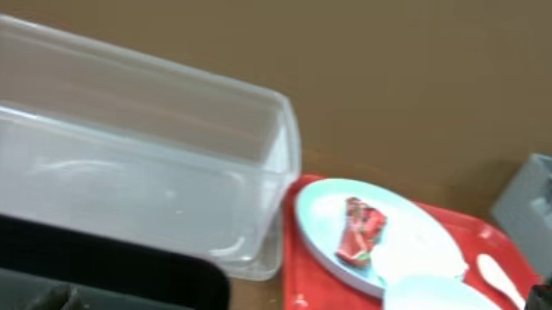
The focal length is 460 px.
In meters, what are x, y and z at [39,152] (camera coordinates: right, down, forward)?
(-0.164, -0.002, 0.325)

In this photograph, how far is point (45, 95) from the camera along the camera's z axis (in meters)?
0.48

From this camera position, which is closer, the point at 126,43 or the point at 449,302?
the point at 449,302

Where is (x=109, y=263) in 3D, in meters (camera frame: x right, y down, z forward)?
(-0.116, 0.076, 0.328)

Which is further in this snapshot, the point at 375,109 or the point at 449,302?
the point at 375,109

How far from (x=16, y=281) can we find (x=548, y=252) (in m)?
0.54

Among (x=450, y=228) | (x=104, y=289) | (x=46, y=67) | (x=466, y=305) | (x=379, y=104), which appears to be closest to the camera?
(x=104, y=289)

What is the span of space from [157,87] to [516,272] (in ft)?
1.48

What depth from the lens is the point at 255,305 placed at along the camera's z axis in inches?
14.33

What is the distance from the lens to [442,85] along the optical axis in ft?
1.99

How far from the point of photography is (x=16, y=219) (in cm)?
31.6

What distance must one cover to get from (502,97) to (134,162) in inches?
20.16

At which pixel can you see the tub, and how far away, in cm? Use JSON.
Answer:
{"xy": [67, 161], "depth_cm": 33.0}

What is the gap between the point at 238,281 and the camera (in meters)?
0.38

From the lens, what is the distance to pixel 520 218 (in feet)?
1.89

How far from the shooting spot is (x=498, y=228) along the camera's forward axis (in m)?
0.60

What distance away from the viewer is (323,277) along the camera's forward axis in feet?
1.35

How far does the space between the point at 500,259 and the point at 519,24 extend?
0.989 feet
